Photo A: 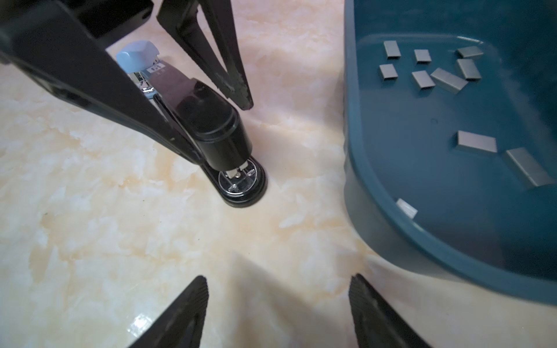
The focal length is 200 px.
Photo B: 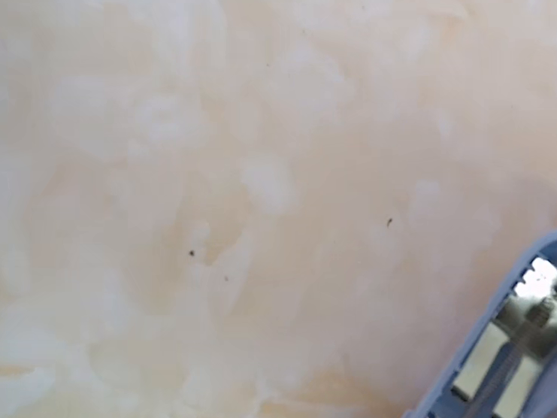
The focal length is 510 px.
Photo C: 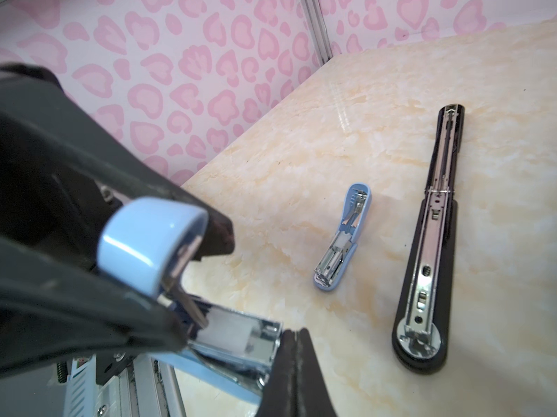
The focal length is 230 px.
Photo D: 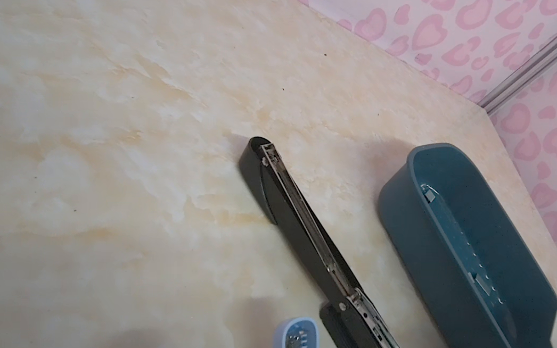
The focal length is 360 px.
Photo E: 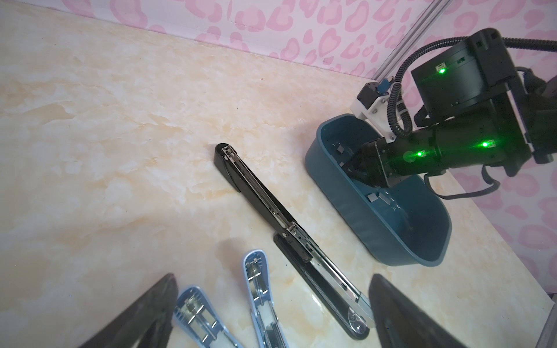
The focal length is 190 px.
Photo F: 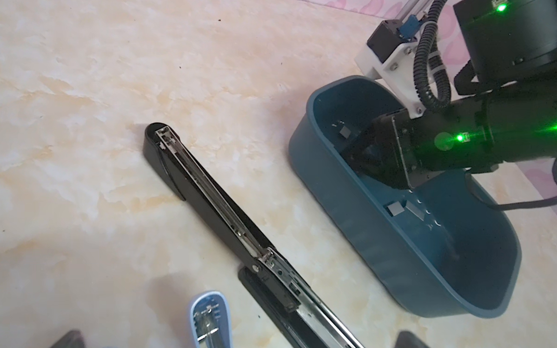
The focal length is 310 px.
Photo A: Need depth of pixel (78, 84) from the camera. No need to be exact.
Approximately 7 centimeters.
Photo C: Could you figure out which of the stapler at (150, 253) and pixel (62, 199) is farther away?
Pixel (62, 199).
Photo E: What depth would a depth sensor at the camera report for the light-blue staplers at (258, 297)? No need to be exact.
Approximately 20 centimeters.
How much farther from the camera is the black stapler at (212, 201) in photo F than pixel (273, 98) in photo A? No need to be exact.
6 centimeters.
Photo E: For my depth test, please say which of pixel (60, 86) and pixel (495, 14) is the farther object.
Pixel (495, 14).
